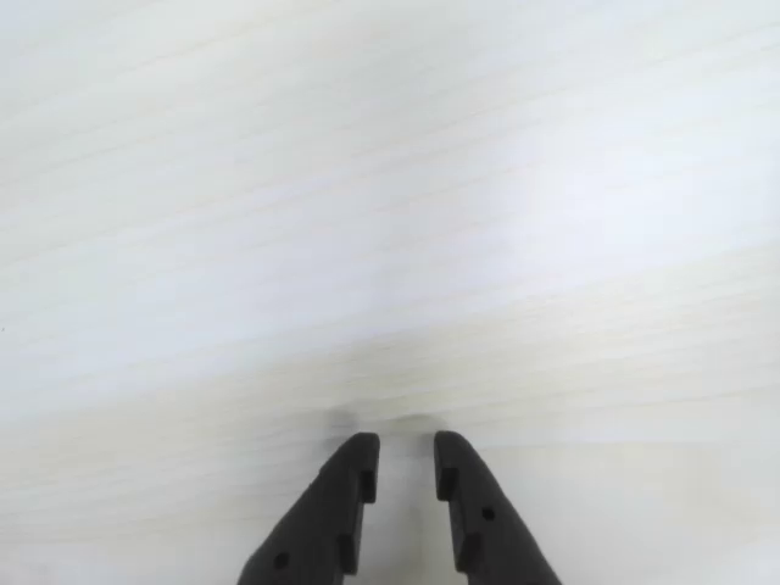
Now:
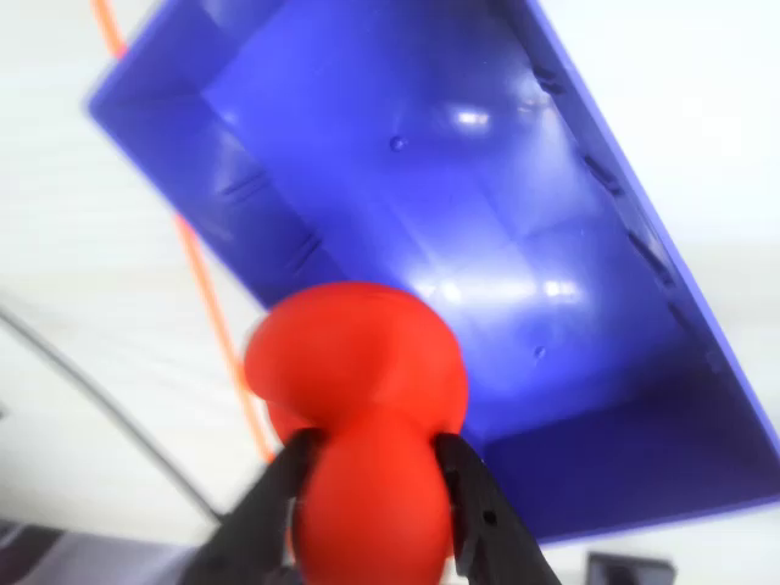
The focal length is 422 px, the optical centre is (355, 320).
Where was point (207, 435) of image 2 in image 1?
out of view
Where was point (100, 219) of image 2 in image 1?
out of view
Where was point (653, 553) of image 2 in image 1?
out of view
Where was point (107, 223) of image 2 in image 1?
out of view
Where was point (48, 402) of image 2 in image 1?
out of view
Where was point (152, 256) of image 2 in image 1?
out of view
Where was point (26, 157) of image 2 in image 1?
out of view
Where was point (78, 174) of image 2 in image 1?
out of view
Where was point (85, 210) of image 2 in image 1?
out of view
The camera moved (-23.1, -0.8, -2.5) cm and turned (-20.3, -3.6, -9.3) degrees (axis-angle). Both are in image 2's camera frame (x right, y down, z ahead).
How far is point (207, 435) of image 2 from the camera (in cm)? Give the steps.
In image 1: out of view, so can't triangulate
Depth by eye ≈ 28.3 cm
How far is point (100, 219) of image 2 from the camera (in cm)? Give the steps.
In image 1: out of view, so can't triangulate
Depth by eye ≈ 23.6 cm
